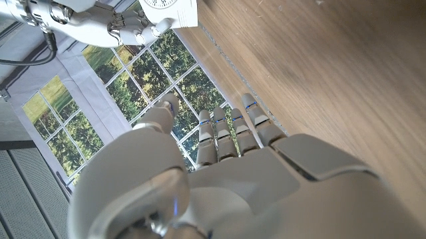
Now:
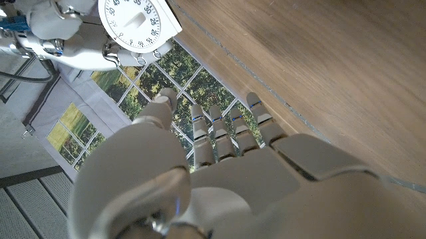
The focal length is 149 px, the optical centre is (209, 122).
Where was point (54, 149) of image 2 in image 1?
[29, 121]
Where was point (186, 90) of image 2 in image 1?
[178, 84]
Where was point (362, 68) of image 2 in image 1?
[334, 81]
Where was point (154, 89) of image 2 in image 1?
[146, 77]
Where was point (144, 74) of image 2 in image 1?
[137, 60]
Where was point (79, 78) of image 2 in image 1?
[69, 51]
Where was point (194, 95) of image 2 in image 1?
[185, 90]
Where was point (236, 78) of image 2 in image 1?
[227, 80]
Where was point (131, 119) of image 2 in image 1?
[117, 105]
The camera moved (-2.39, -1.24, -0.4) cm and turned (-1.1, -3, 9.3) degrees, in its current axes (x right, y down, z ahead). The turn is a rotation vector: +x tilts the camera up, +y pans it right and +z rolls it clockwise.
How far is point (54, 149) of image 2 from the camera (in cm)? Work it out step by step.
Match in image 1: (29, 121)
Lens distortion: small
Corrected for the turn = (29, 121) rotated by (1.1, 3, -9.3) degrees = (49, 145)
Disparity in x = 49 - 54 = -5 px, too small to triangulate
Estimated depth ≈ 75.8 cm
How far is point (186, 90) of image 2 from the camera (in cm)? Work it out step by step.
Match in image 1: (178, 84)
Lens distortion: small
Corrected for the turn = (178, 84) rotated by (1.1, 3, -9.3) degrees = (180, 86)
Disparity in x = 180 - 186 = -6 px, too small to triangulate
Estimated depth ≈ 65.3 cm
